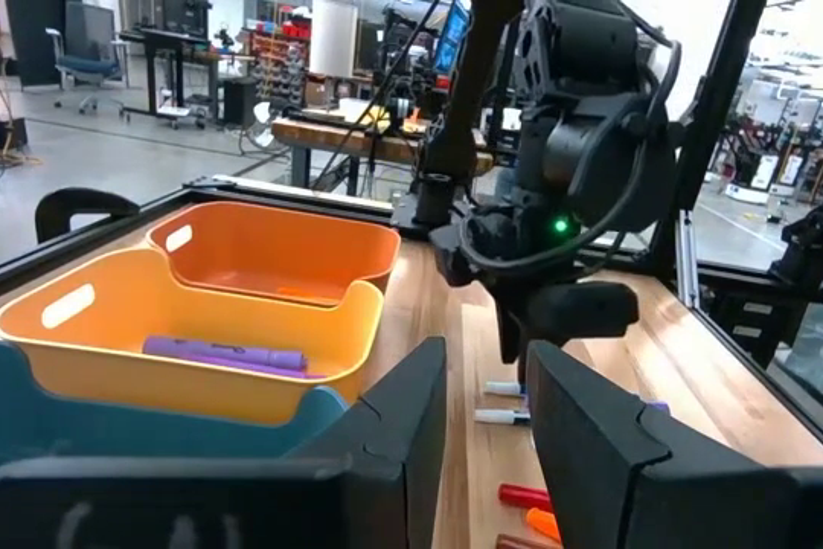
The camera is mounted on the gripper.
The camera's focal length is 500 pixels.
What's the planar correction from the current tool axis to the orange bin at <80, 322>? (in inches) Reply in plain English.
To line the gripper up with the orange bin at <80, 322> in its own frame, it should move 10.7 inches left and 3.6 inches down.

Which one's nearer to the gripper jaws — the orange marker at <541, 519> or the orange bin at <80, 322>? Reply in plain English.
Given the orange marker at <541, 519> and the orange bin at <80, 322>, the closer one to the gripper is the orange marker.

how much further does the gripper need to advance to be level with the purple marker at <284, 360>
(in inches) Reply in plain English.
To be level with the purple marker at <284, 360>, the gripper must still advance 9.1 inches.

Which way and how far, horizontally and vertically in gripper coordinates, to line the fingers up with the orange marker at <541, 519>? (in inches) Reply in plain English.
The in-plane displacement from the gripper axis to the orange marker at <541, 519> amounts to 1.8 inches right and 7.5 inches down.

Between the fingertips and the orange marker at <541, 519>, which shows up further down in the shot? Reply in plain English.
In the shot, the orange marker at <541, 519> appears further down.

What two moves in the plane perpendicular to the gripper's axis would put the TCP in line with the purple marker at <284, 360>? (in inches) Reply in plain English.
The in-plane displacement from the gripper axis to the purple marker at <284, 360> amounts to 5.5 inches left and 5.2 inches down.

